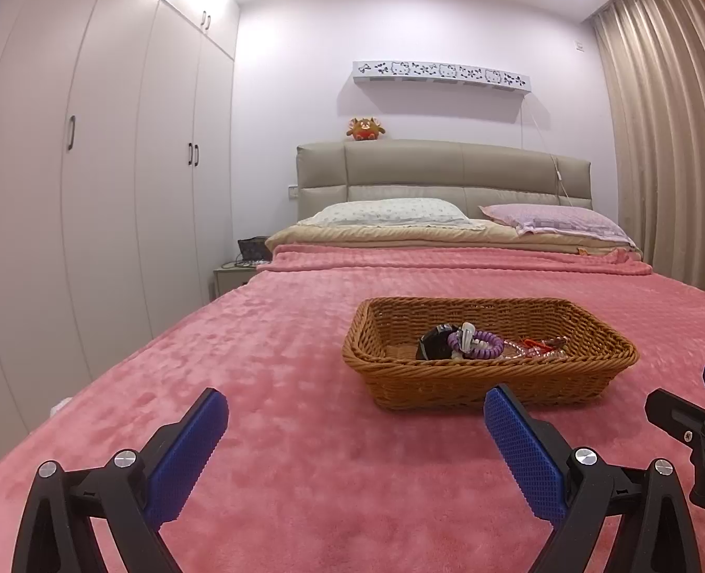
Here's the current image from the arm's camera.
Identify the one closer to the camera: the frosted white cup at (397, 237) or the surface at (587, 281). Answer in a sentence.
I can't answer that: there isn't a frosted white cup in the photo.

What is the distance between the camera and the surface at (494, 173), in centimetres? Tell me briefly.
About 166 cm from the camera.

At which pixel can you see the pink plush blanket, and how far away, in centimetres?
(305, 504), 17 cm

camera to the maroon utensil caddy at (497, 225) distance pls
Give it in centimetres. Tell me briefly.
I don't see a maroon utensil caddy.

